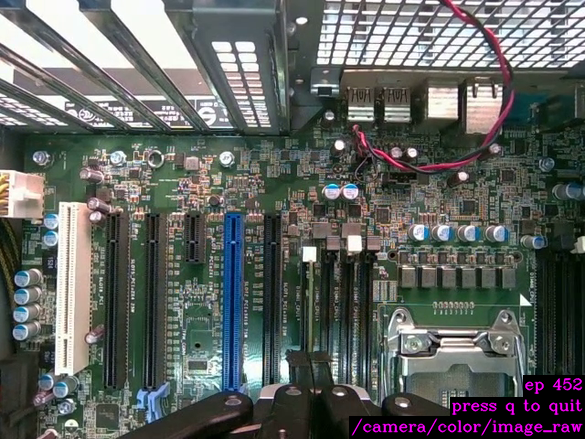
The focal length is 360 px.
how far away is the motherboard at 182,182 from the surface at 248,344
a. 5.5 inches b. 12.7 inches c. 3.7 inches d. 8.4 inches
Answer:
c. 3.7 inches
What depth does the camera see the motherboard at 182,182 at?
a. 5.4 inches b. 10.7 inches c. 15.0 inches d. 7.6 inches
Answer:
d. 7.6 inches
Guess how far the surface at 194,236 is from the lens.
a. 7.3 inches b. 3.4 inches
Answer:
a. 7.3 inches
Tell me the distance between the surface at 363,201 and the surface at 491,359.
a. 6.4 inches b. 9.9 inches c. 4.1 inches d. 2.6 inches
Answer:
c. 4.1 inches
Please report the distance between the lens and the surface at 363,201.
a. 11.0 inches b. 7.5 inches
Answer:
b. 7.5 inches
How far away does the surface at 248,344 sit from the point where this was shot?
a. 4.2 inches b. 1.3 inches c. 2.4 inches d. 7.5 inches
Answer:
d. 7.5 inches
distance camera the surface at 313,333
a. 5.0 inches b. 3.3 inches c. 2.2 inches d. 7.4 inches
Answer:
d. 7.4 inches
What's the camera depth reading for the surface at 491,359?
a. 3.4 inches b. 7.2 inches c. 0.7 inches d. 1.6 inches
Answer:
b. 7.2 inches
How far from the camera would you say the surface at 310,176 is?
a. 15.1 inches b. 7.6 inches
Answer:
b. 7.6 inches
